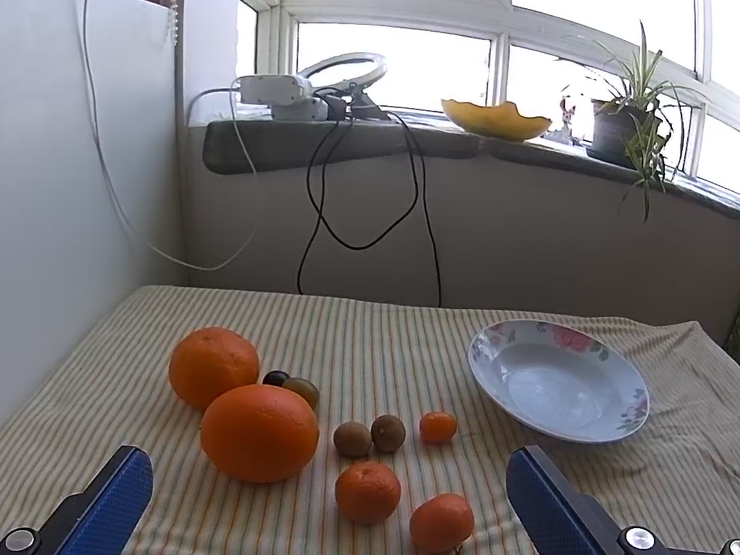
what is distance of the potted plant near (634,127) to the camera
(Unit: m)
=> It's 0.482 metres away.
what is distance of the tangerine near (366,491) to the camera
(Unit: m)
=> It's 0.229 metres away.
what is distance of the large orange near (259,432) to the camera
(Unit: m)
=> It's 0.243 metres away.
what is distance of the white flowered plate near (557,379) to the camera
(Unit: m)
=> It's 0.362 metres away.
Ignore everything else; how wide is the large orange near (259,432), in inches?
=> Somewhere near 2.9 inches.
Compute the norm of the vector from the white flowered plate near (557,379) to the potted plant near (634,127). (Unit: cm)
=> They're about 46.1 centimetres apart.
